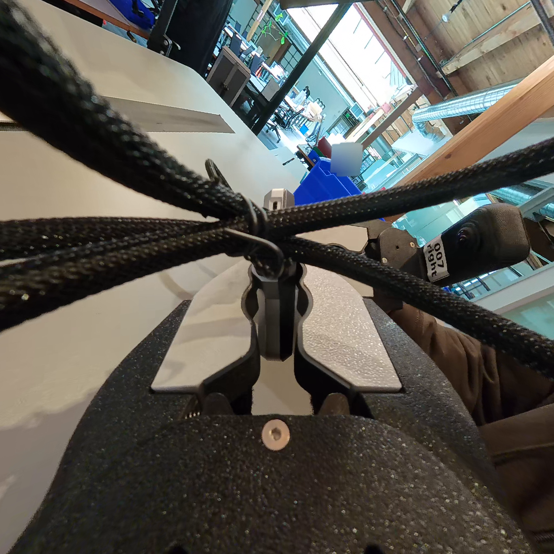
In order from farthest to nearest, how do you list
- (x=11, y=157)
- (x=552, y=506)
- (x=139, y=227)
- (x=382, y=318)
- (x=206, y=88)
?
(x=206, y=88) → (x=552, y=506) → (x=11, y=157) → (x=382, y=318) → (x=139, y=227)

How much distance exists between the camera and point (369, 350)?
73mm

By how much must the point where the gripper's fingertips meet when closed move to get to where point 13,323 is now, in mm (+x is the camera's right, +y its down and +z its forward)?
(-42, 17, -106)

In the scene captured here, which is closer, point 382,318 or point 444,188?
point 444,188

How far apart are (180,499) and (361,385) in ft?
0.15

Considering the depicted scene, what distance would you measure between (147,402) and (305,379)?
0.04 meters

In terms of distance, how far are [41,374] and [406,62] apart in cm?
663.4

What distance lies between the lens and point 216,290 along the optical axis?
98mm

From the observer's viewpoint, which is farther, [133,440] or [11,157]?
[11,157]

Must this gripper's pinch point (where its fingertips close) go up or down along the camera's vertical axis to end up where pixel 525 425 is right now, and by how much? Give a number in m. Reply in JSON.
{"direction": "down", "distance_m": 0.201}

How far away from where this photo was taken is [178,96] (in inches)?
15.41

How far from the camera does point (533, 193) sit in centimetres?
274.2

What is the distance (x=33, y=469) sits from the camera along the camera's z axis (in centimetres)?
8.7

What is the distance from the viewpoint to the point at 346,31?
4.60 meters

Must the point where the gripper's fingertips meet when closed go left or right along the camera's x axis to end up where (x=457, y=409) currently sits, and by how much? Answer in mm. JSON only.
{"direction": "right", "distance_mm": 46}

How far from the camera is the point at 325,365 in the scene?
0.07 metres

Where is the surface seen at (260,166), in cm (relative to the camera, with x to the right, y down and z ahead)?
(-3.4, -22.9, 48.2)

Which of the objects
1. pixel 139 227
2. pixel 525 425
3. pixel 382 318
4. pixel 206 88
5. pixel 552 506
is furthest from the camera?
pixel 206 88

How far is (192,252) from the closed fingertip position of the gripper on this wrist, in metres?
0.09

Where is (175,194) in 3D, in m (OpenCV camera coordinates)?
(-0.023, -0.019, 0.053)

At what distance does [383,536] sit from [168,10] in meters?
0.73

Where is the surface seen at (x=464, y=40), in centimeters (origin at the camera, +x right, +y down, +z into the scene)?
(301.4, -379.3, 373.3)

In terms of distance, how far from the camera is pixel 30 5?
0.25 metres

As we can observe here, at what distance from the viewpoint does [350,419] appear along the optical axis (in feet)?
0.17

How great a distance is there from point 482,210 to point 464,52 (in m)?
5.49

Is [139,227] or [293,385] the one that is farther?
[293,385]

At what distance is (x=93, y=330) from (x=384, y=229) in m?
0.24
